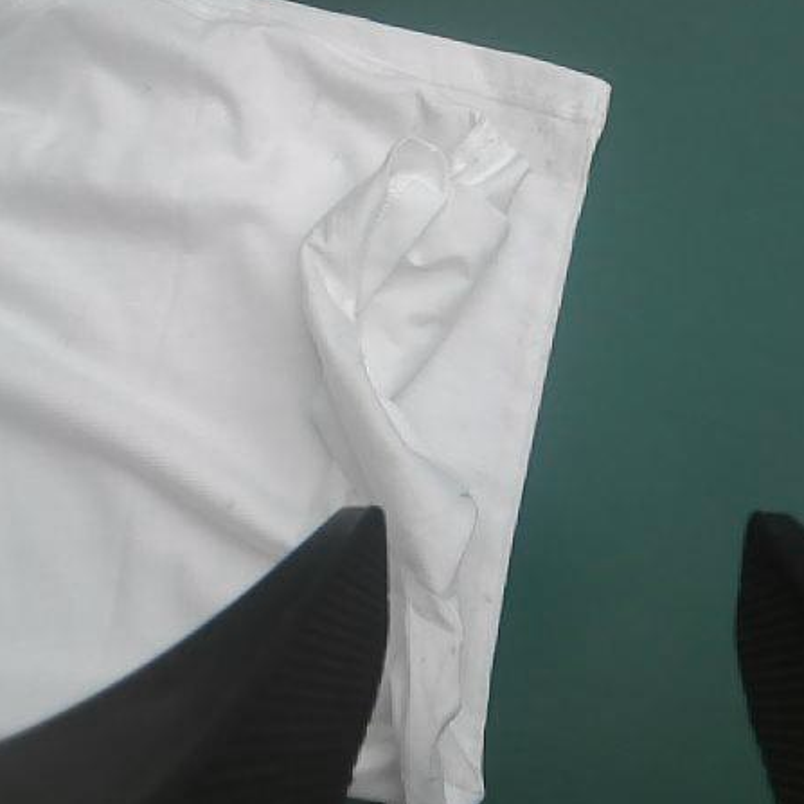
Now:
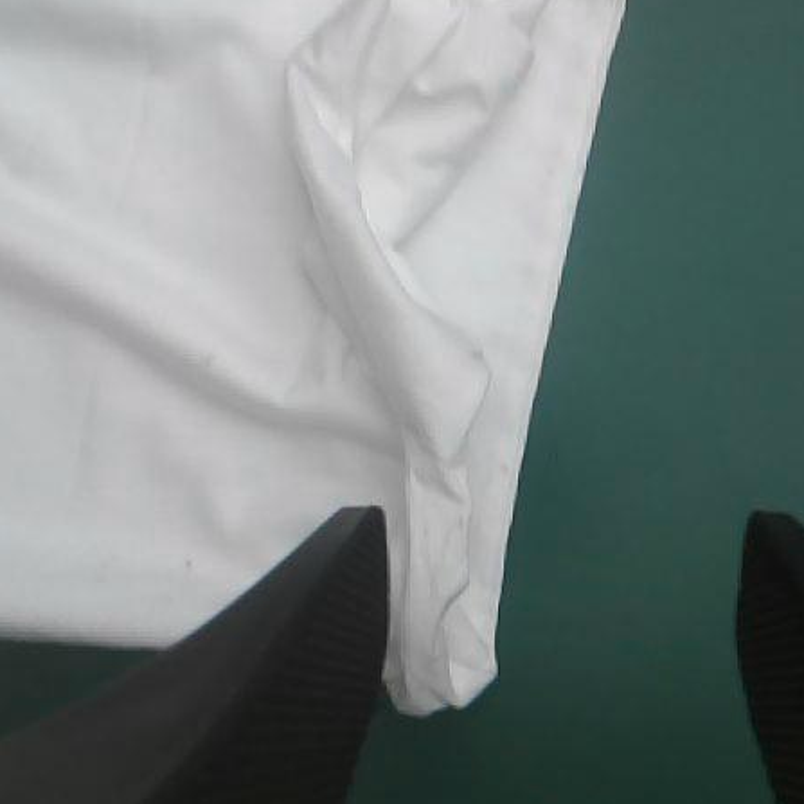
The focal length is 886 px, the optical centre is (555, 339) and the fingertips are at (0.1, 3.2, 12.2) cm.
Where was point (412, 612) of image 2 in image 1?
[412, 738]
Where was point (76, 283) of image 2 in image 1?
[115, 437]
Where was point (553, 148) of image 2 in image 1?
[527, 305]
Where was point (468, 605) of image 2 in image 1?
[459, 730]
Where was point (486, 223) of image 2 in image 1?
[471, 374]
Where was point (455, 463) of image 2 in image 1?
[448, 594]
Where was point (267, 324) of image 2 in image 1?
[280, 471]
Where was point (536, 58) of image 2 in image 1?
[512, 228]
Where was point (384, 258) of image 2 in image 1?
[384, 411]
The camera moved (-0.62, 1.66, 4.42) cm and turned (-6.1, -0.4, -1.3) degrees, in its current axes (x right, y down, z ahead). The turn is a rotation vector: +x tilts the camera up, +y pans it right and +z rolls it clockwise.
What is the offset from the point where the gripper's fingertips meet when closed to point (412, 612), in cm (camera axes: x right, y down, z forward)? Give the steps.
Match in image 1: (412, 738)
Lens distortion: small, but the parallax is too slight for a reliable depth
Estimated depth ≈ 29.2 cm
Right of the camera = (x - centre x) × depth / focal length = (412 - 555) × 29.2 / 886 = -4.7 cm
Down from the camera = (y - centre y) × depth / focal length = (612 - 339) × 29.2 / 886 = 9.0 cm
From the fingertips = (right, down, depth) - fingertips = (-4.7, 9.0, 29.2) - (0.1, 3.2, 12.2) = (-4.8, 5.8, 17.0) cm
Between the fingers? no
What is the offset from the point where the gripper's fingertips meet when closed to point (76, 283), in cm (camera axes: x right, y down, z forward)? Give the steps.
Match in image 1: (115, 437)
Lens distortion: small
Without the rotation = (115, 437) rotated by (6.1, 0.4, 1.3) degrees = (124, 332)
Shift in y = 332 - 283 = 49 px
Pixels from centre = 332 - 339 = -7 px
Depth = (focal length × move down - pixels from centre × move ahead) / shift = (886 × 1.66 - (-7) × 4.42) / 49 = (1470.76 - (-30.94)) / 49 = 1501.7 / 49 = 30.6 cm
Right of the camera = (x - centre x) × depth / focal length = (76 - 555) × 30.6 / 886 = -16.5 cm
Down from the camera = (y - centre y) × depth / focal length = (283 - 339) × 30.6 / 886 = -1.9 cm
From the fingertips = (right, down, depth) - fingertips = (-16.5, -1.9, 30.6) - (0.1, 3.2, 12.2) = (-16.6, -5.1, 18.4) cm
Between the fingers? no
